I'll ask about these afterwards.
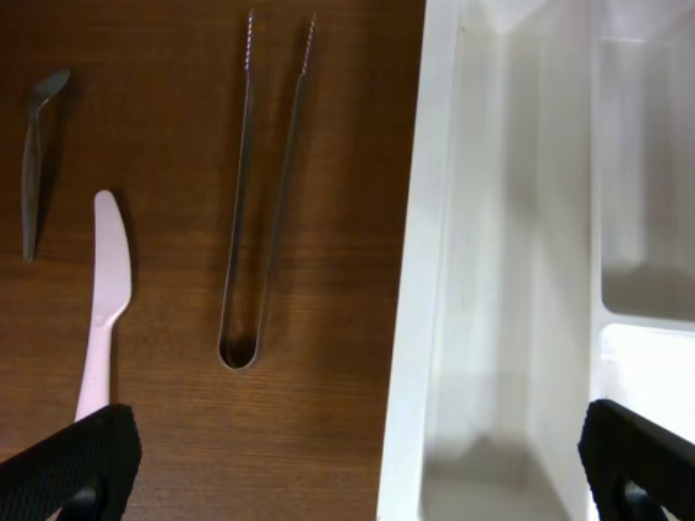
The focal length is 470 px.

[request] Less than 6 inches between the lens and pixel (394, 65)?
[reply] No
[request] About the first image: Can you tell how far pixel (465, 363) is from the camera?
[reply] About 10.2 inches
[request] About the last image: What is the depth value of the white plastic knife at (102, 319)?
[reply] About 10.7 inches
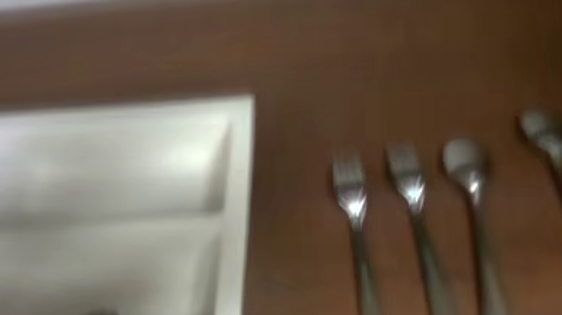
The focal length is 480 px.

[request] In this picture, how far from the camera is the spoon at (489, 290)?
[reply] About 13.8 inches
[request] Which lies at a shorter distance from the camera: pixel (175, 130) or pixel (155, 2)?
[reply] Pixel (175, 130)
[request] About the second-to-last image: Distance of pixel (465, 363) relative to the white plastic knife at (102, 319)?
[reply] About 8.2 inches
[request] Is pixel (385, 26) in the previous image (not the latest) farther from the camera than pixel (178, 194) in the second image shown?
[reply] No
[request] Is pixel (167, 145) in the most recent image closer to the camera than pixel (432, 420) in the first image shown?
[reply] No
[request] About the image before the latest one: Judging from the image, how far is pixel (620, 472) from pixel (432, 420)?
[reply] About 7.0 inches
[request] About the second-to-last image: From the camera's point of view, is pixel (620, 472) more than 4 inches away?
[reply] No
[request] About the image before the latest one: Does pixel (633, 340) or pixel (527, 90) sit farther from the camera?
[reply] Pixel (527, 90)
